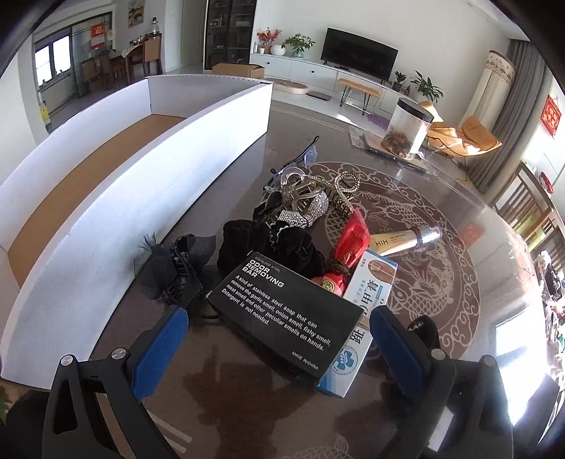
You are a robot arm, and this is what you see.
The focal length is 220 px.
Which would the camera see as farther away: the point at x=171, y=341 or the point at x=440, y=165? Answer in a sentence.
Between the point at x=440, y=165 and the point at x=171, y=341, the one that lies farther from the camera is the point at x=440, y=165.
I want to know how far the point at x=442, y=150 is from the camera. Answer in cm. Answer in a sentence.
From the look of it, the point at x=442, y=150 is 137.4 cm from the camera.
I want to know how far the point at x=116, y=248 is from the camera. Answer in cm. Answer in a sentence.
The point at x=116, y=248 appears at a camera distance of 14.5 cm.
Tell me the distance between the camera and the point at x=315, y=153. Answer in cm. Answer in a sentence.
The distance from the camera to the point at x=315, y=153 is 31.1 cm.
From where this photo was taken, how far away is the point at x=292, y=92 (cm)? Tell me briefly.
The point at x=292, y=92 sits 202.6 cm from the camera.
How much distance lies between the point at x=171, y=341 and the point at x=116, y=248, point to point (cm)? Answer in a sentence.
The 3D distance between the point at x=171, y=341 and the point at x=116, y=248 comes to 11.3 cm.
